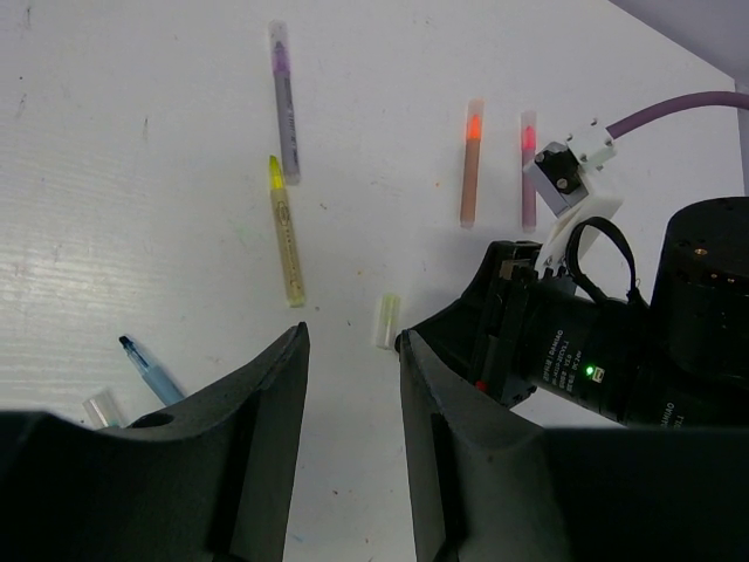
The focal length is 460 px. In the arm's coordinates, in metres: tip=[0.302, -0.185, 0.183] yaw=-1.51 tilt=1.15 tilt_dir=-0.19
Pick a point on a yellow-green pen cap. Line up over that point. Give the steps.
Yellow-green pen cap: at (276, 176)
Going straight down, the gripper lands at: (238, 356)
Error right in the image ≈ 0.015 m
Error up in the image ≈ 0.124 m
Image right, in the arm's axes = (cos(yaw), sin(yaw)) = (cos(-1.51), sin(-1.51)) = (0.061, -0.998)
Image up, in the arm's axes = (-sin(yaw), cos(yaw)) = (0.998, 0.061)
Move = error right × image right + error up × image up = 0.015 × (0.061, -0.998) + 0.124 × (0.998, 0.061) = (0.125, -0.007) m
New position = tip + move = (0.302, -0.185) + (0.125, -0.007) = (0.427, -0.192) m
Length of the move = √(0.125² + (-0.007)²) = 0.125 m
Already lined up (within 0.02 m)? 0.125 ≥ 0.02, so no
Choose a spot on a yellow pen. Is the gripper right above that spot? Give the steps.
Yellow pen: at (279, 199)
Going straight down, the gripper lands at: (238, 356)
Error right in the image ≈ 0.017 m
Error up in the image ≈ 0.107 m
Image right, in the arm's axes = (cos(yaw), sin(yaw)) = (cos(-1.51), sin(-1.51)) = (0.061, -0.998)
Image up, in the arm's axes = (-sin(yaw), cos(yaw)) = (0.998, 0.061)
Move = error right × image right + error up × image up = 0.017 × (0.061, -0.998) + 0.107 × (0.998, 0.061) = (0.108, -0.010) m
New position = tip + move = (0.302, -0.185) + (0.108, -0.010) = (0.410, -0.195) m
Length of the move = √(0.108² + (-0.010)²) = 0.108 m
Lined up (within 0.02 m)? 0.108 ≥ 0.02, so no
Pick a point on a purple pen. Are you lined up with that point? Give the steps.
Purple pen: at (279, 38)
Going straight down, the gripper lands at: (238, 356)
Error right in the image ≈ 0.010 m
Error up in the image ≈ 0.236 m
Image right, in the arm's axes = (cos(yaw), sin(yaw)) = (cos(-1.51), sin(-1.51)) = (0.061, -0.998)
Image up, in the arm's axes = (-sin(yaw), cos(yaw)) = (0.998, 0.061)
Move = error right × image right + error up × image up = 0.010 × (0.061, -0.998) + 0.236 × (0.998, 0.061) = (0.236, 0.004) m
New position = tip + move = (0.302, -0.185) + (0.236, 0.004) = (0.538, -0.181) m
Length of the move = √(0.236² + 0.004²) = 0.236 m
Lined up (within 0.02 m)? 0.236 ≥ 0.02, so no
